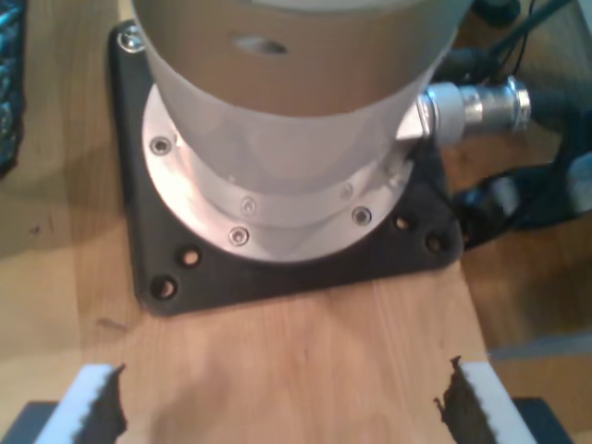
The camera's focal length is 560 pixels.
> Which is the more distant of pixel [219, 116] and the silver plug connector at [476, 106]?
The silver plug connector at [476, 106]
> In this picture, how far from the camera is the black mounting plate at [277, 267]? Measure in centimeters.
23.4 cm
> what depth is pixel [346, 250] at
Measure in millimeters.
237 mm
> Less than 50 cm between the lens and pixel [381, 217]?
Yes
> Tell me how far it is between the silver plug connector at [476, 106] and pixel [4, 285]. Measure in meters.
0.210 m
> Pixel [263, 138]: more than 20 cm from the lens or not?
No
